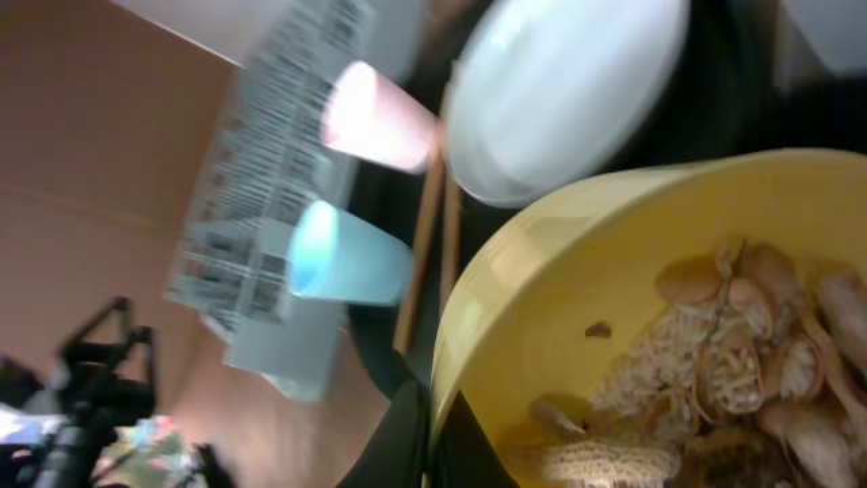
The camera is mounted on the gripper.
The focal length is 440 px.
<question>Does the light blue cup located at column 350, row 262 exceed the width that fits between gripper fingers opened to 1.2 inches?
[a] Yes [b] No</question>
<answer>a</answer>
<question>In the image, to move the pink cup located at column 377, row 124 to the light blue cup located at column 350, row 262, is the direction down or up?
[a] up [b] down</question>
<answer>b</answer>
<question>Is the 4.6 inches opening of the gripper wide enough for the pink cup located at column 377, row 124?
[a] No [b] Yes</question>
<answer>b</answer>
